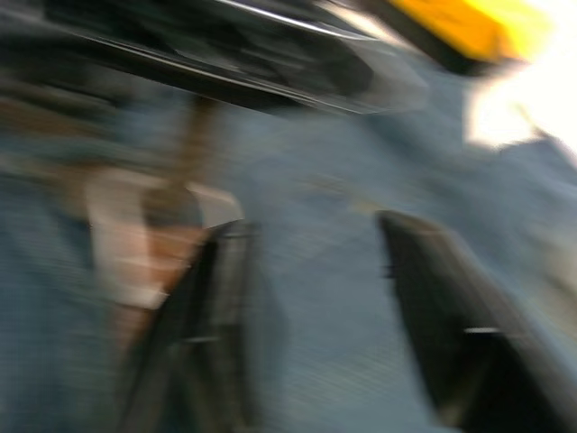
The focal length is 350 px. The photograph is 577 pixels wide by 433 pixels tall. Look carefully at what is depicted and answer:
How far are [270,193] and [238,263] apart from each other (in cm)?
13.6

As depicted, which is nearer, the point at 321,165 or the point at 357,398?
the point at 357,398

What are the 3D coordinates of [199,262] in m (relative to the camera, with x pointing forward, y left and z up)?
(0.069, 0.017, -0.010)

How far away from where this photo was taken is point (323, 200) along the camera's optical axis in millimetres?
213

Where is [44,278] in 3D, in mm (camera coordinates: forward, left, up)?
(135, 93, -25)

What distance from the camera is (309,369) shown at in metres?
0.153

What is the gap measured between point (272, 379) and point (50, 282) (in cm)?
9.4

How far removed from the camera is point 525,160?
0.266m

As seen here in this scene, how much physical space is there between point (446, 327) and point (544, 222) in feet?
0.794

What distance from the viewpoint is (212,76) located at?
0.077 m

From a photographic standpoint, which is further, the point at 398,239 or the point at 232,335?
the point at 398,239

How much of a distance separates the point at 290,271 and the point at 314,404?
0.060m

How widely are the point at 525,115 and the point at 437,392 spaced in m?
0.424

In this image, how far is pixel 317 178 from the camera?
0.739ft

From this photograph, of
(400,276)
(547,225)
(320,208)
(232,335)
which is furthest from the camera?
(547,225)

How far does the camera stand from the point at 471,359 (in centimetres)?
6.0

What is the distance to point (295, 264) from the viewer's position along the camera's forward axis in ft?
0.593

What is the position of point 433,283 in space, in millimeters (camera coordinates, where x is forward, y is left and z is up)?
(68, -27, -14)

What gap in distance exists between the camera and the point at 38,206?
0.148 meters

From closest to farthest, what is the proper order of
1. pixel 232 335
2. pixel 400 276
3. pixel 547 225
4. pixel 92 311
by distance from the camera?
pixel 232 335 < pixel 400 276 < pixel 92 311 < pixel 547 225

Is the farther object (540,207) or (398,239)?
(540,207)

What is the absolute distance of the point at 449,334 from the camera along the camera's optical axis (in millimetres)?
63

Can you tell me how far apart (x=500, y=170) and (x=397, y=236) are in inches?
8.48
